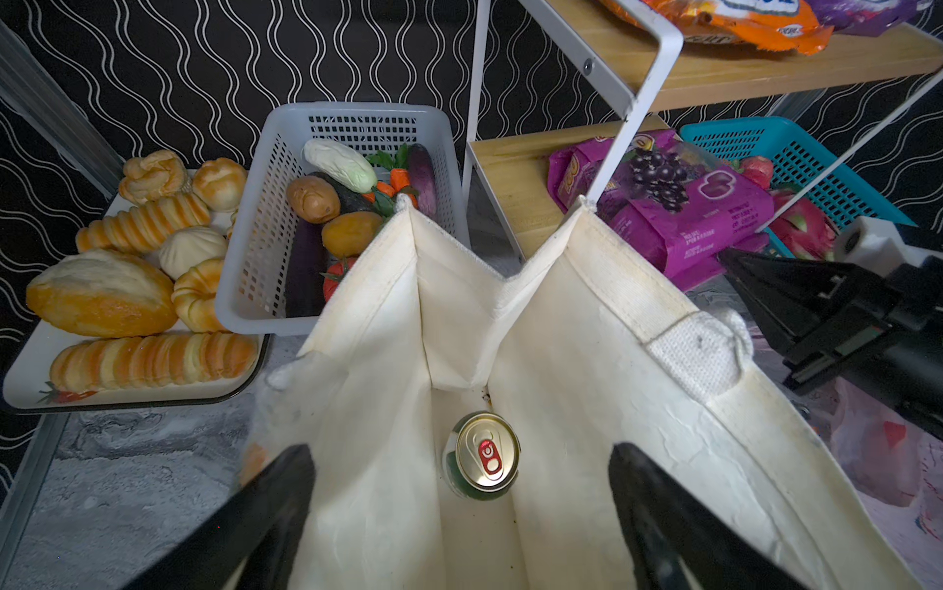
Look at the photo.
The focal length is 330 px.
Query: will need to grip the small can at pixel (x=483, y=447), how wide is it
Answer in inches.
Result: It measures about 2.5 in.
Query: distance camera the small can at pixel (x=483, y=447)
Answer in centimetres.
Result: I'd estimate 27.6 cm.
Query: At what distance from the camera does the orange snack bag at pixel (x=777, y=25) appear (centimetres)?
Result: 17.7 cm from the camera.
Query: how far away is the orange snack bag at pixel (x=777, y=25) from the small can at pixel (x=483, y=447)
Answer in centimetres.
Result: It comes to 31.7 cm.
